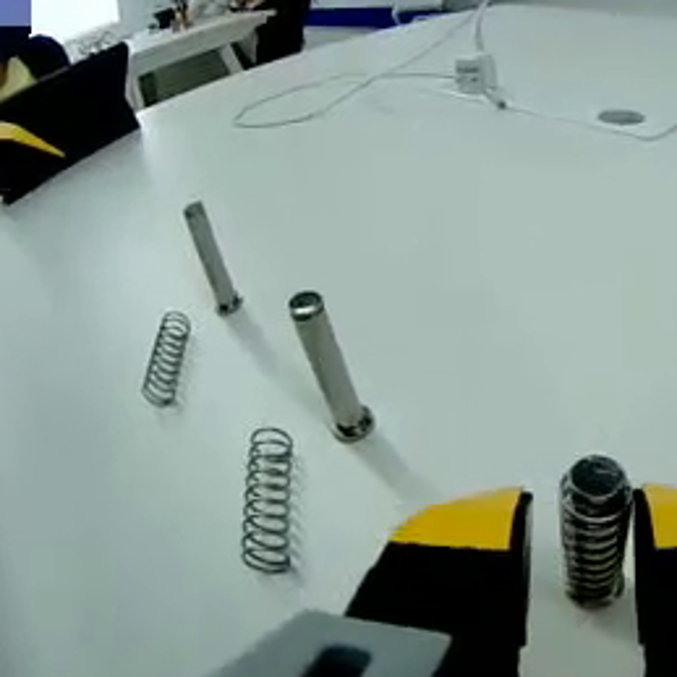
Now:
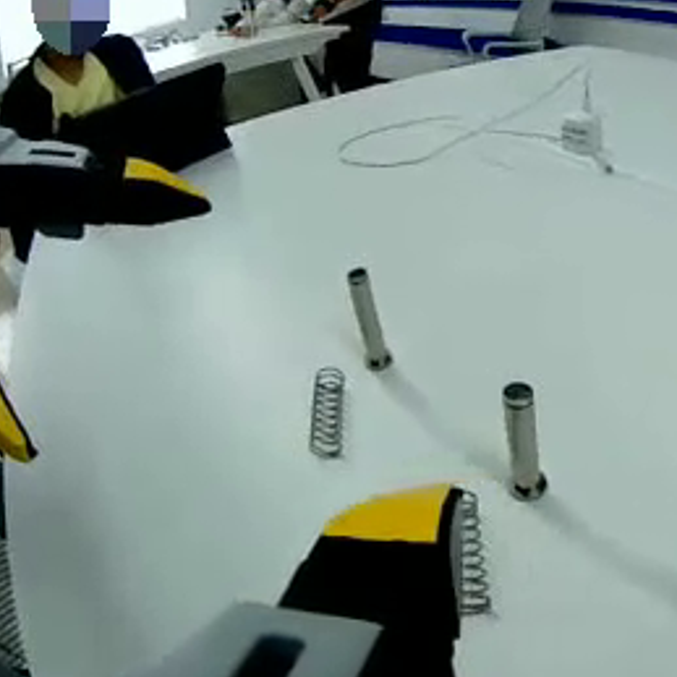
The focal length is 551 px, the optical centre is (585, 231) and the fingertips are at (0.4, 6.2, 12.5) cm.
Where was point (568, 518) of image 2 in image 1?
[394, 460]
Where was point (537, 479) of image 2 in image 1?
[359, 415]
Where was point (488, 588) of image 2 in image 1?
[293, 542]
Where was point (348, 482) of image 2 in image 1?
[184, 431]
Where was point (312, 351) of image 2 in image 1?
[170, 300]
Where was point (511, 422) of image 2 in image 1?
[307, 340]
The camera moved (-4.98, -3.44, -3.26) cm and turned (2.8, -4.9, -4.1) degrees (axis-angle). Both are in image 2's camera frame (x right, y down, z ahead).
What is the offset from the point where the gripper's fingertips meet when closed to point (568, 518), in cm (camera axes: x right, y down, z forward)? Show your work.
In image 1: (394, 460)
Lens distortion: too large to triangulate
Depth by eye ≈ 20.3 cm
Right of the camera ≈ -0.7 cm
Down from the camera ≈ 11.7 cm
From the fingertips = (right, down, depth) − fingertips = (-0.7, 11.7, 20.3) − (0.4, 6.2, 12.5) = (-1.1, 5.5, 7.8) cm
Between the fingers? no
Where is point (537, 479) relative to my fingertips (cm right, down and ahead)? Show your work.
In image 1: (359, 415)
Lens distortion: too large to triangulate
Depth by eye ≈ 21.0 cm
Right of the camera ≈ -2.0 cm
Down from the camera ≈ 10.2 cm
From the fingertips = (right, down, depth) − fingertips = (-2.0, 10.2, 21.0) − (0.4, 6.2, 12.5) = (-2.4, 4.0, 8.5) cm
Between the fingers? no
